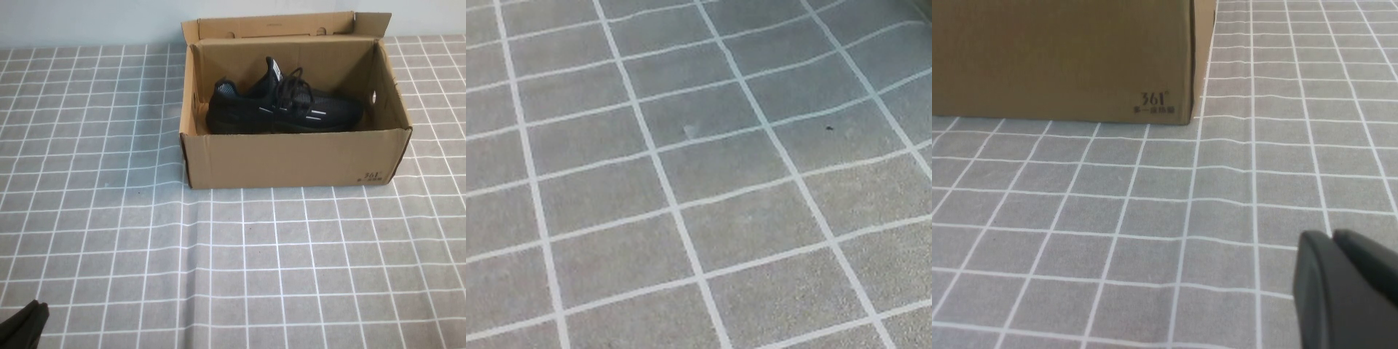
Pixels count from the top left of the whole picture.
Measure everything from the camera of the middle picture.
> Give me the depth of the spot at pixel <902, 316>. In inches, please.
Looks like 12 in.
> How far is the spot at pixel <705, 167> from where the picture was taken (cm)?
Somewhere near 40 cm.
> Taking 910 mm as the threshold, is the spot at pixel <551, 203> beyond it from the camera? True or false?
False
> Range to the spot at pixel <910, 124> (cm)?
Around 40 cm.
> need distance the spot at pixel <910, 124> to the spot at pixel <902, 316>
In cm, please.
Around 11 cm, point to point.
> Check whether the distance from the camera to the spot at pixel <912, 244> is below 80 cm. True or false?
True
